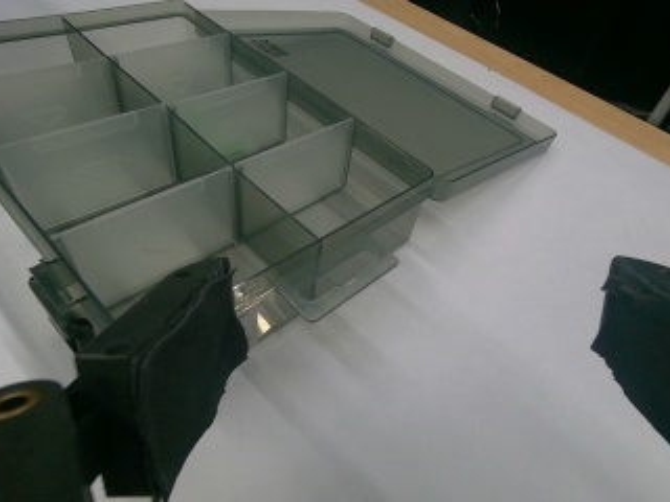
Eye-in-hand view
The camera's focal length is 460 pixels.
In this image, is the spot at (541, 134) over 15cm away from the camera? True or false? true
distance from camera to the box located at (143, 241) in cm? 16.7cm
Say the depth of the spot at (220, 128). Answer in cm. 22.3cm
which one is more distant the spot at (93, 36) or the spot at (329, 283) the spot at (93, 36)
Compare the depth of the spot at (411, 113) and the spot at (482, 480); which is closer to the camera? the spot at (482, 480)
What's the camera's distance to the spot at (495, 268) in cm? 21.2cm
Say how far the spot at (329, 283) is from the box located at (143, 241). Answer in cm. 6.9cm
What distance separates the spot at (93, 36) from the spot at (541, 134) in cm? 26.7cm
